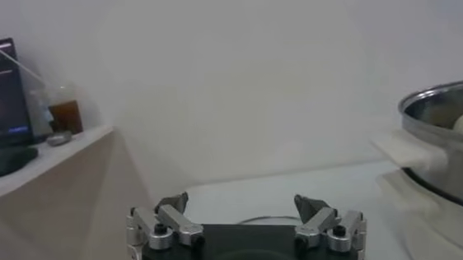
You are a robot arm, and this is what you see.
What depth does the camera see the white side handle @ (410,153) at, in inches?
11.2 inches
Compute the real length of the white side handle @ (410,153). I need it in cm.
8.2 centimeters
